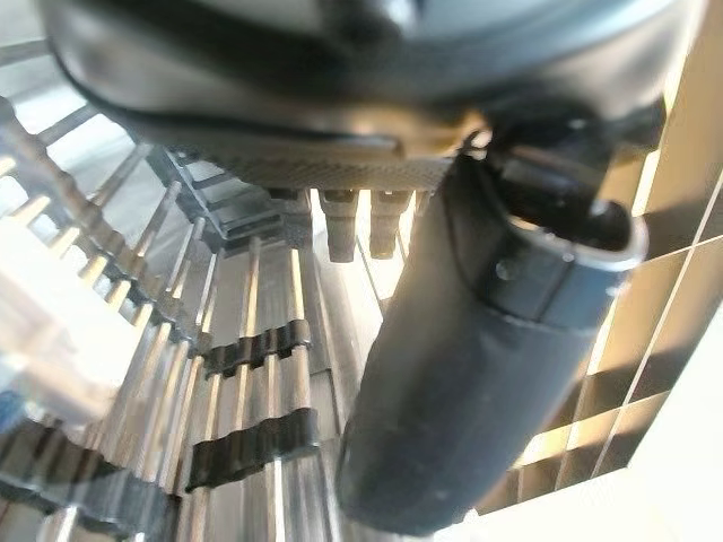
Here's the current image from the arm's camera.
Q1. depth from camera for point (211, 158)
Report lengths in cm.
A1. That's 6.5 cm.

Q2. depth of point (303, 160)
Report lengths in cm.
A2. I'd estimate 6.4 cm.

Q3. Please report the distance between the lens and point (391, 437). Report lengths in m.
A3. I'd say 0.078 m.

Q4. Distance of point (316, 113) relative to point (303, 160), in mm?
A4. My estimate is 15 mm.

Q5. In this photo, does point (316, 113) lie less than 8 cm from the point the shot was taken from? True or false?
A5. true

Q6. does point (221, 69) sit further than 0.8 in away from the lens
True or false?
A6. true

